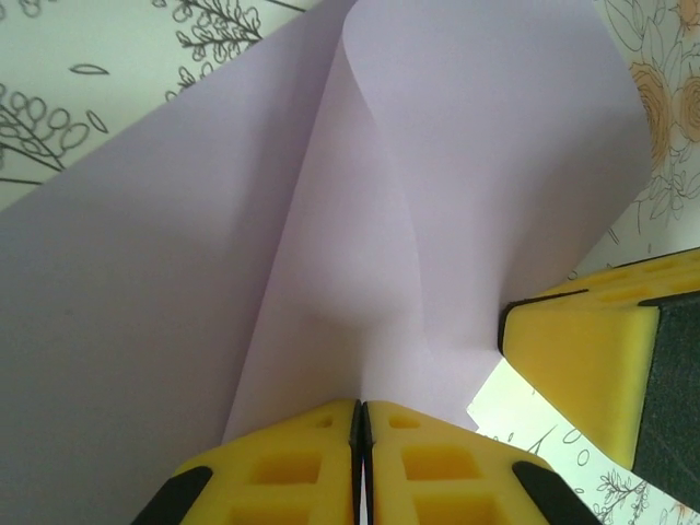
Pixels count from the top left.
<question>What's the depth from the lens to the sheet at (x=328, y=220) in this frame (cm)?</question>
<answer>About 9.1 cm</answer>
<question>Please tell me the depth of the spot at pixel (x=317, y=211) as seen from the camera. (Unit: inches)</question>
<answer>About 3.5 in</answer>
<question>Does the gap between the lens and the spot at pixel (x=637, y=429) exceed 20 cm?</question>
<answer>No</answer>
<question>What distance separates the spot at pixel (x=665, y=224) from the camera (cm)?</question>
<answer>About 16.5 cm</answer>
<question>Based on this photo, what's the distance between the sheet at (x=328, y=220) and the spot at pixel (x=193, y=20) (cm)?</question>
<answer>About 4.4 cm</answer>
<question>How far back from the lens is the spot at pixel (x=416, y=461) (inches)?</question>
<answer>About 2.8 in</answer>
